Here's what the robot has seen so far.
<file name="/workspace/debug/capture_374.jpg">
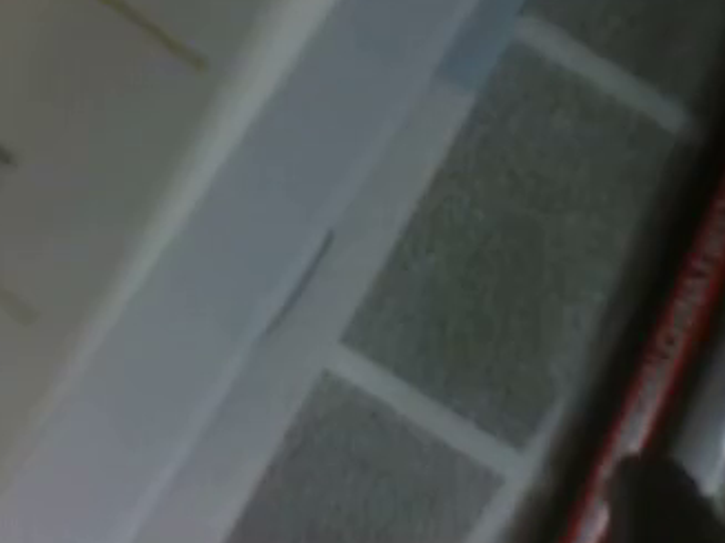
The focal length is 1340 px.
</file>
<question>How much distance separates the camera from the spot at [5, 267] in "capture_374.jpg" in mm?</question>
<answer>74</answer>
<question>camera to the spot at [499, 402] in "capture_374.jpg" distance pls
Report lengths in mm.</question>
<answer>141</answer>
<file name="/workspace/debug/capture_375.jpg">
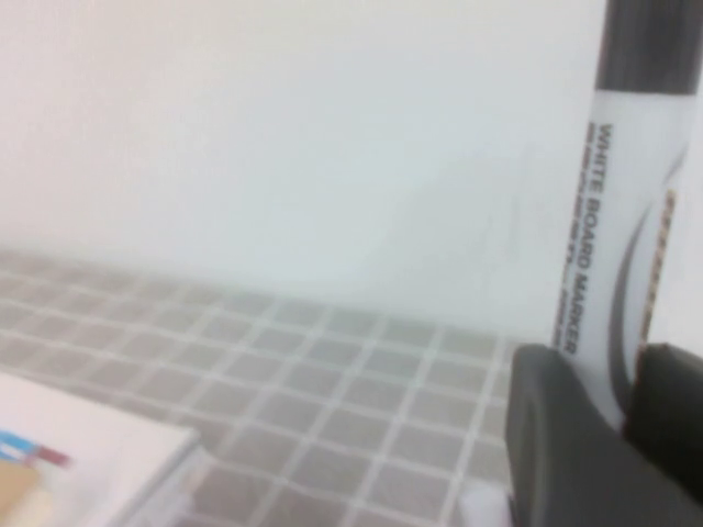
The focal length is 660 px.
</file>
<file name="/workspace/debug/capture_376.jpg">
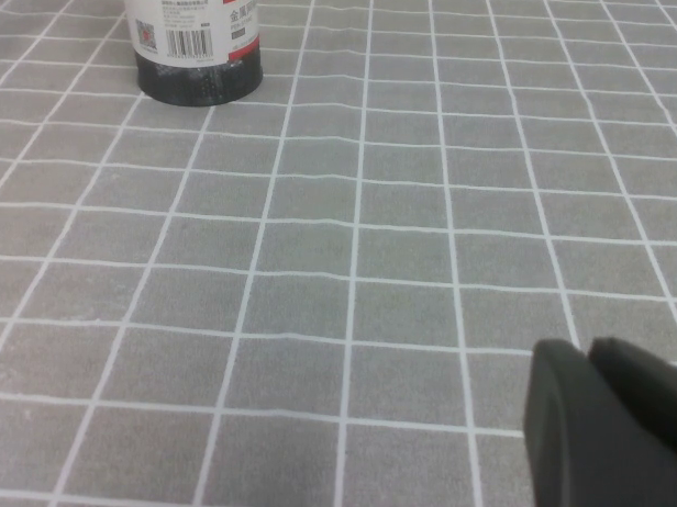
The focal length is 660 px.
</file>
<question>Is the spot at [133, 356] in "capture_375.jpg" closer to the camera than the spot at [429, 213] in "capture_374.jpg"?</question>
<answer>no</answer>
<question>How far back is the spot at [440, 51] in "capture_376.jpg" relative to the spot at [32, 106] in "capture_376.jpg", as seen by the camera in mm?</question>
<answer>73</answer>
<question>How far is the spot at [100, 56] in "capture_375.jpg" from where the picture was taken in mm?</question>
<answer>549</answer>
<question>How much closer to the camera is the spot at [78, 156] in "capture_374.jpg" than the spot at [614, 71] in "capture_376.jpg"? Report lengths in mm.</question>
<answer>403</answer>
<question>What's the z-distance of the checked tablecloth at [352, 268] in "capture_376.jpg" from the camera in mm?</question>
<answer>317</answer>
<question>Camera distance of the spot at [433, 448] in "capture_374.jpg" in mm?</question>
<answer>145</answer>
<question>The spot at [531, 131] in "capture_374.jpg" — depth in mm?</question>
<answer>137</answer>
